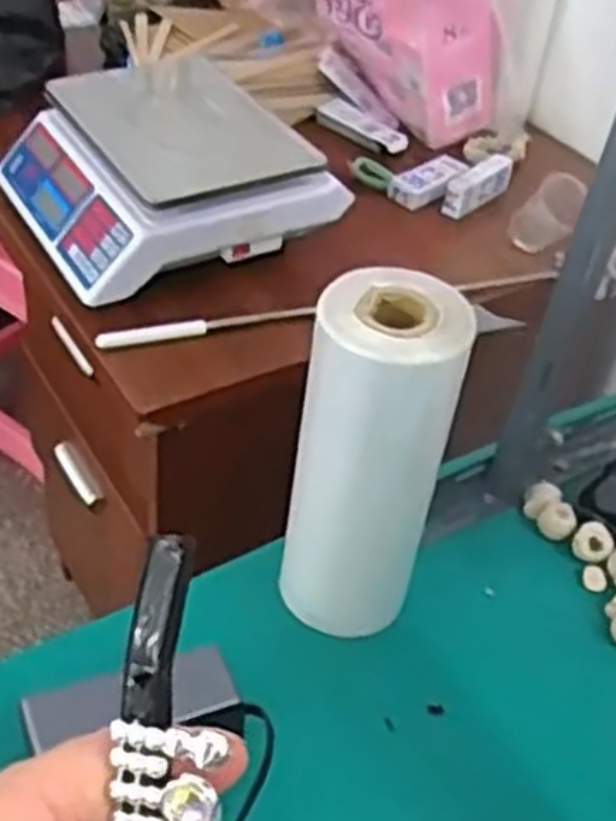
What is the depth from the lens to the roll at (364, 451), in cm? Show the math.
Edge pixels: (408, 268), (312, 629)
True size across the view: about 24.3 cm
Size in the image = sqrt((408 - 312)^2 + (629 - 268)^2) = 374 px
Focal length: about 1040 px
Distance from the camera = focal length * true size / size in the image = 1040 * 24.3 / 374 = 67.6 cm
